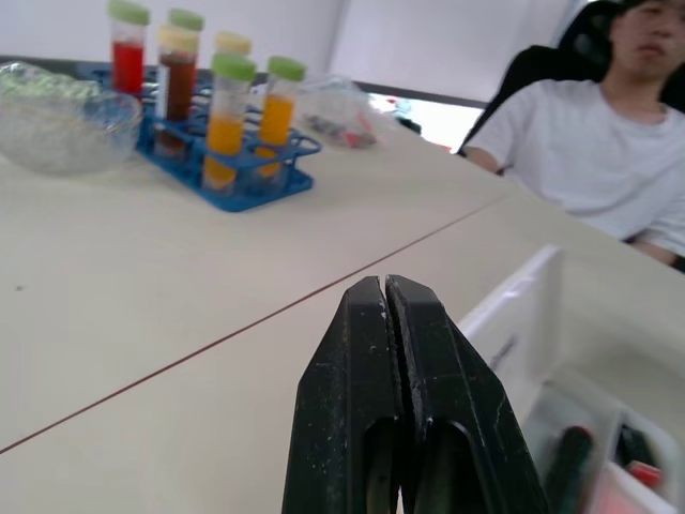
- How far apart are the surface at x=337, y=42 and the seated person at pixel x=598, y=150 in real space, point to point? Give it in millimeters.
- 629 mm.
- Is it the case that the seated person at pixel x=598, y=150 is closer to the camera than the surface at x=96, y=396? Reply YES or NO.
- NO.
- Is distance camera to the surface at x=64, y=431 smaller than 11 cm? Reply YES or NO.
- NO.
